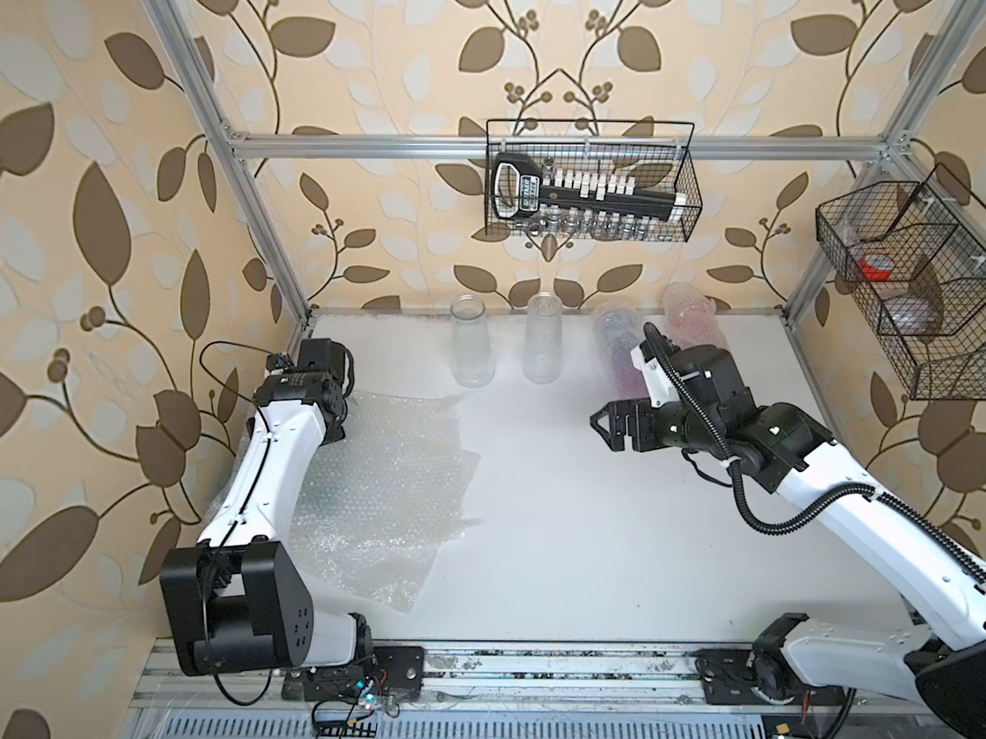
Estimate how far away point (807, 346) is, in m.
1.225
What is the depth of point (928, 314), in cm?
82.2
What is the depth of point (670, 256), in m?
1.142
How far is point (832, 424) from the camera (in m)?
1.089
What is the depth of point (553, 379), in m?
1.099
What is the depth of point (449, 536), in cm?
87.1
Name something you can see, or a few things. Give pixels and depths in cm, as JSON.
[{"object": "black side wire basket", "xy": [930, 271], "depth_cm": 81.6}]
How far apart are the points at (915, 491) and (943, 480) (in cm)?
5.9
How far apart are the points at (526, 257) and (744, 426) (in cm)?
71.4
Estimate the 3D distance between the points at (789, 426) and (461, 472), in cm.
59.3
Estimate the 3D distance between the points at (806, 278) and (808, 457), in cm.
83.1
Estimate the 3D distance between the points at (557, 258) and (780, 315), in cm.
57.1
